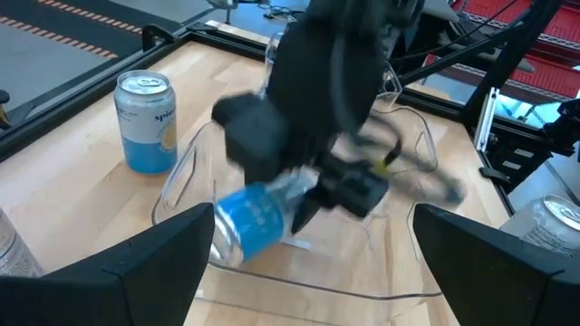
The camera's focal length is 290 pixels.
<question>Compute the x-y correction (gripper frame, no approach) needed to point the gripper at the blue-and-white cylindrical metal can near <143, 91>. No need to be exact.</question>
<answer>Left by 177 millimeters / up by 23 millimeters</answer>
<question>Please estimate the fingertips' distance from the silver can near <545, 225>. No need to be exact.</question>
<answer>372 millimeters</answer>
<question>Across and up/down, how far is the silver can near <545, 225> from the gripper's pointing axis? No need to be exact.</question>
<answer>Right by 286 millimeters / down by 127 millimeters</answer>
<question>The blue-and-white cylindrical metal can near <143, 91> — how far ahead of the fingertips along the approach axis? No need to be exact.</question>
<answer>237 millimeters</answer>
